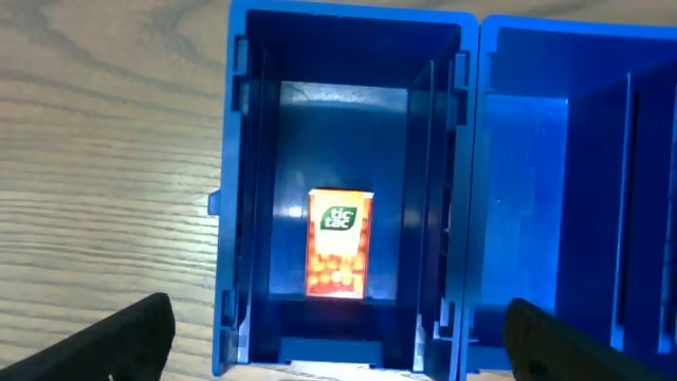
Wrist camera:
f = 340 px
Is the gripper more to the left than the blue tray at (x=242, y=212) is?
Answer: no
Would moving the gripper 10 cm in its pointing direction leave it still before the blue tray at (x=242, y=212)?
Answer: no
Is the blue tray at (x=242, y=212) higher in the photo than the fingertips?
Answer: yes
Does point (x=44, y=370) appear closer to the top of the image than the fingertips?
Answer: no
